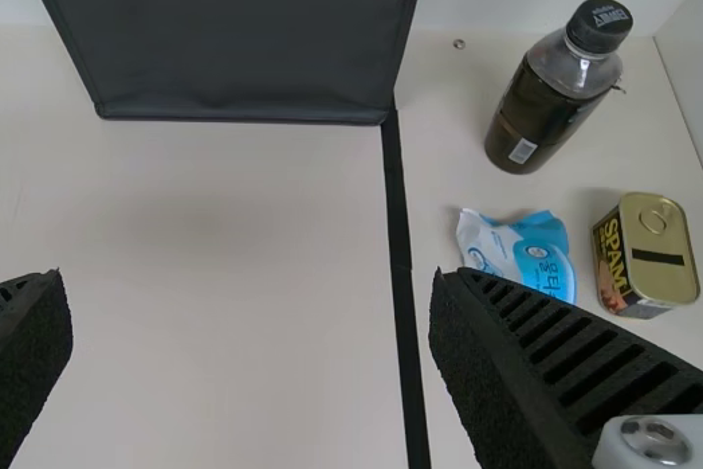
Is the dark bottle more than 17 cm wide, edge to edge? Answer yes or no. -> No
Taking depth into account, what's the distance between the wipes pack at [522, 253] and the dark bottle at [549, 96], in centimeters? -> 12.7 cm
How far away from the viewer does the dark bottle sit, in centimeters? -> 41.6 cm
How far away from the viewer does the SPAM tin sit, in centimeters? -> 42.8 cm
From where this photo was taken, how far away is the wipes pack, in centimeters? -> 41.1 cm
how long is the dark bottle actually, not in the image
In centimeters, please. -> 16.6 cm
